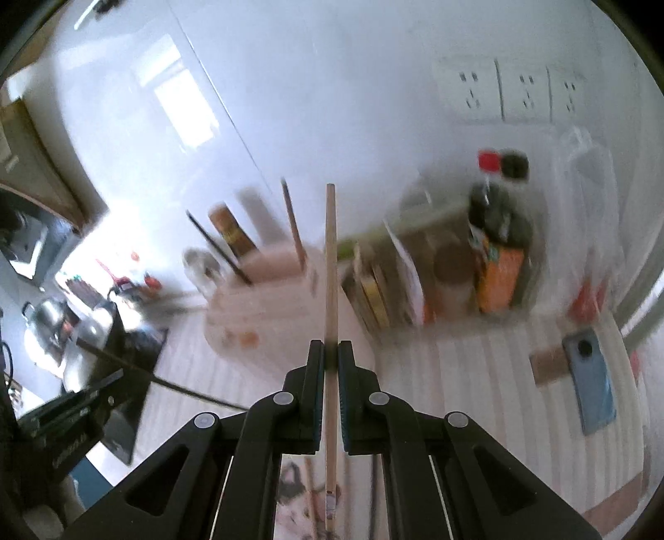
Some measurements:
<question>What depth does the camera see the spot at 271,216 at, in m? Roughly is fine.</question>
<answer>0.38 metres.</answer>
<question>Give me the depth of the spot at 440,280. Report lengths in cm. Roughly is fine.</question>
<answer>30 centimetres.</answer>
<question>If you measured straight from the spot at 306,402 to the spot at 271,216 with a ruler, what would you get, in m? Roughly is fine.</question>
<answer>0.35 metres.</answer>
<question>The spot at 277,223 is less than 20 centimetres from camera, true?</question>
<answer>No.</answer>
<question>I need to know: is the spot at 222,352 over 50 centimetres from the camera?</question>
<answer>No.</answer>
